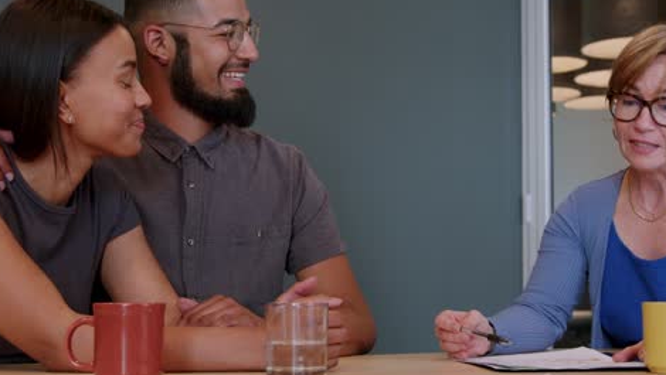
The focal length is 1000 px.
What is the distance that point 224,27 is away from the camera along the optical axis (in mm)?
2400

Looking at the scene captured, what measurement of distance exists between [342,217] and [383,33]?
0.73 meters

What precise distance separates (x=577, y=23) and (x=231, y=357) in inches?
118

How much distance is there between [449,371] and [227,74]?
1.19 metres

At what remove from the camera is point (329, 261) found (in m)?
2.32

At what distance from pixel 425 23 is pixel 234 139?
169cm

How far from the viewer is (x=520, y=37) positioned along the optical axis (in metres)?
4.11

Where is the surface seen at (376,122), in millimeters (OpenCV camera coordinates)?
(161, -242, 3720)

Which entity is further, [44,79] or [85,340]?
[44,79]

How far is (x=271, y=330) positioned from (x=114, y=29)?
818 mm

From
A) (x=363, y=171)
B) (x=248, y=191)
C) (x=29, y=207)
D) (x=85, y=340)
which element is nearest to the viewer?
(x=85, y=340)

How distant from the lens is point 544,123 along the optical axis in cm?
402

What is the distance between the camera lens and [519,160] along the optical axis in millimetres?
4063

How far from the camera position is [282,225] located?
7.59 ft

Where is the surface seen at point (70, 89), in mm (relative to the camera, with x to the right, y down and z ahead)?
(-465, -173, 1775)

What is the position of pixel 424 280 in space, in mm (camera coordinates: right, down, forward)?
(348, 356, 3795)

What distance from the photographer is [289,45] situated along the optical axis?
3542 mm

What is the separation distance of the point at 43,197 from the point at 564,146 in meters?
2.72

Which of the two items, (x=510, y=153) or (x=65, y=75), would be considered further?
(x=510, y=153)

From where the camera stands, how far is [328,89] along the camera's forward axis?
3611 mm

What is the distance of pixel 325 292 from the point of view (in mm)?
2264

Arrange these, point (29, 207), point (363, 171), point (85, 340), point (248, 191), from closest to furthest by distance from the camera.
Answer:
point (85, 340)
point (29, 207)
point (248, 191)
point (363, 171)

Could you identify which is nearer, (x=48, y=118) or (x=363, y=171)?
(x=48, y=118)
